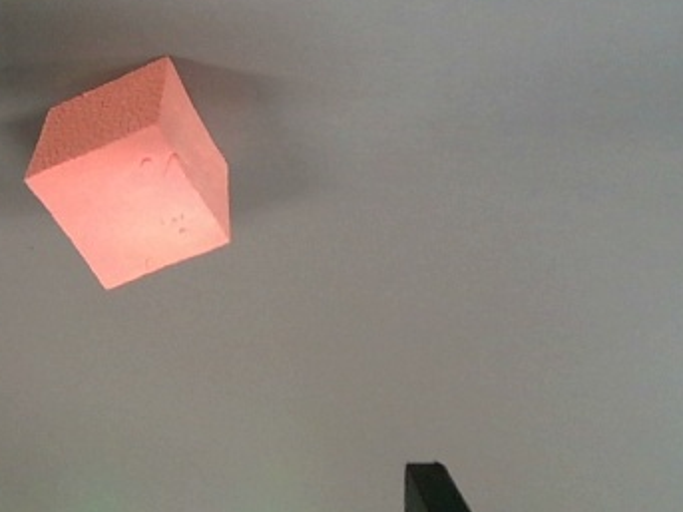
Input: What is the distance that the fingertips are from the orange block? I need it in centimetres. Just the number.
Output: 15.7
